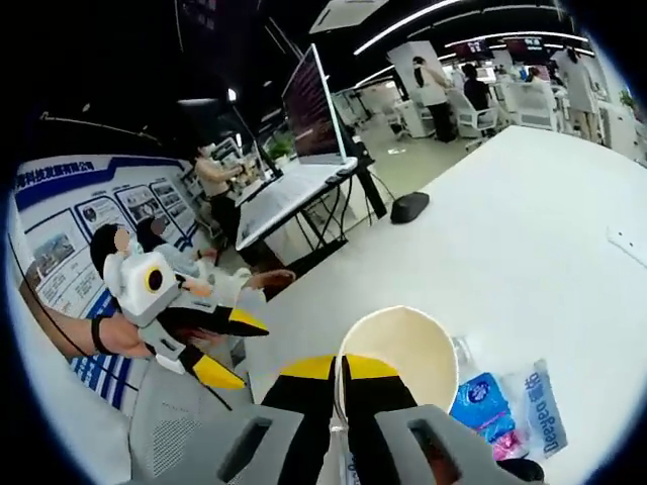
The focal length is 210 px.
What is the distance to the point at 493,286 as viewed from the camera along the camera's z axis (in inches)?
8.45

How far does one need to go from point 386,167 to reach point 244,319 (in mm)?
3005

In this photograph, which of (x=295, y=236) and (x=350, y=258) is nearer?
(x=350, y=258)

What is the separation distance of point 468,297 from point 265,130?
16.430 ft

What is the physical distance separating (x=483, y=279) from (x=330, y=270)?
10.62 inches

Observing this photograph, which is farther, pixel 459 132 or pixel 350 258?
pixel 459 132

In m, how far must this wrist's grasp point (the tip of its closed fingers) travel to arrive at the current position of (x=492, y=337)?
0.171

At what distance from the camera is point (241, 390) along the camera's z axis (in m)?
0.268

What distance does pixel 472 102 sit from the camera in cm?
158.9

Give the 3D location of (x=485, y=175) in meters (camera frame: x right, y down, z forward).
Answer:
(0.361, -0.186, 0.392)

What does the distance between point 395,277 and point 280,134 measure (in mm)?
4518

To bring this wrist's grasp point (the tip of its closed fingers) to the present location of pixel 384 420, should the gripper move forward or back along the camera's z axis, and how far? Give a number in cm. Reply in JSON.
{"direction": "back", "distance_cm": 8.1}

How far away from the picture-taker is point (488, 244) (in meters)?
0.264

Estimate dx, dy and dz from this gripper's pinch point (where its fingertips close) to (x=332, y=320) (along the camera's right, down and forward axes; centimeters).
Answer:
(-1.5, 4.6, 18.0)

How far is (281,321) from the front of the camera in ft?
1.172

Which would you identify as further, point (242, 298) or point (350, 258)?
point (242, 298)

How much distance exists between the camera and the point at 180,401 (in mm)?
187

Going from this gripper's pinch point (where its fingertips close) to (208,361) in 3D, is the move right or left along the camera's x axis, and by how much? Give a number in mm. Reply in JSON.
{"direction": "left", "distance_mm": 124}

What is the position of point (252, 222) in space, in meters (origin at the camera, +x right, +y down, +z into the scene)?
(-0.165, -0.061, 0.402)

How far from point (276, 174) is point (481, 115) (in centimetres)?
237.7

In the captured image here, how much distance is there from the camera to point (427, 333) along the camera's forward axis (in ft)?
0.378

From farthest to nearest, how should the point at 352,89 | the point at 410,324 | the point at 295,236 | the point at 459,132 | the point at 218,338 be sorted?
the point at 352,89 > the point at 459,132 > the point at 295,236 > the point at 218,338 > the point at 410,324

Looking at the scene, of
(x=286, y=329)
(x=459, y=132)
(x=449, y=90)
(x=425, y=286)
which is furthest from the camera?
(x=459, y=132)

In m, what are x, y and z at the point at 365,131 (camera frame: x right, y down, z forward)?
(0.686, -2.705, 4.176)

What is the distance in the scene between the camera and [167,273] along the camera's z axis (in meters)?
0.182

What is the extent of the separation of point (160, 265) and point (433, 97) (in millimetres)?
3149

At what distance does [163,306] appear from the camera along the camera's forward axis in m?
0.177
